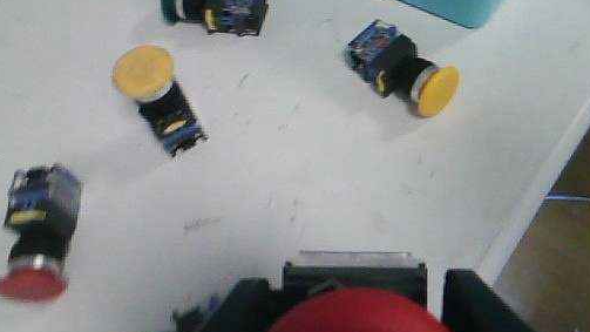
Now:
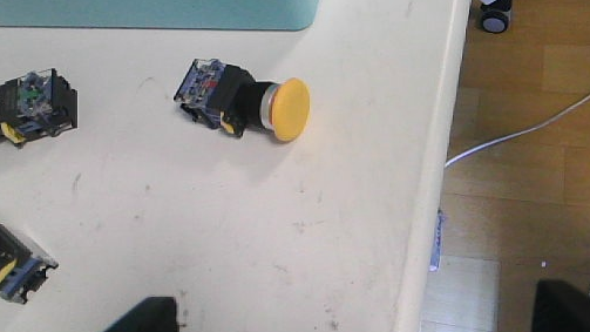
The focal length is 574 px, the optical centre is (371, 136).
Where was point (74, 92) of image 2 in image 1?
[267, 6]
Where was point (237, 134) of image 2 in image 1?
[384, 93]
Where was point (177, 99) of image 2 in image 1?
[350, 45]
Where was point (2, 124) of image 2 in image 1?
[208, 11]
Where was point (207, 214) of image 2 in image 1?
[336, 148]
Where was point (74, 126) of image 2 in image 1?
[257, 34]
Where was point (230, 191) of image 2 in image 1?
[361, 138]
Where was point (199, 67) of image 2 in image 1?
[378, 27]
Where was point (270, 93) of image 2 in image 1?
[428, 71]
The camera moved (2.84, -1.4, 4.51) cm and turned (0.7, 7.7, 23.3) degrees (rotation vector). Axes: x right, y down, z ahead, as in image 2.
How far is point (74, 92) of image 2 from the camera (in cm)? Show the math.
Same point in image 1: (267, 6)
Lens distortion: small
Corrected for the turn = (267, 6) rotated by (-0.7, -7.7, -23.3) degrees = (143, 78)
Disparity in x = 143 - 74 = 69 px
Pixels from centre = 143 - 371 = -228 px
Depth = (focal length × move right - pixels from centre × move ahead) / disparity = (574 × 2.84 - (-228) × 4.51) / 69 = (1630.16 - (-1028.28)) / 69 = 2658.44 / 69 = 38.5 cm
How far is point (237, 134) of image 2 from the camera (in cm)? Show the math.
Same point in image 1: (384, 93)
Lens distortion: small
Corrected for the turn = (384, 93) rotated by (-0.7, -7.7, -23.3) degrees = (292, 113)
Disparity in x = 292 - 237 = 55 px
Pixels from centre = 292 - 371 = -79 px
Depth = (focal length × move right - pixels from centre × move ahead) / disparity = (574 × 2.84 - (-79) × 4.51) / 55 = (1630.16 - (-356.29)) / 55 = 1986.45 / 55 = 36.1 cm
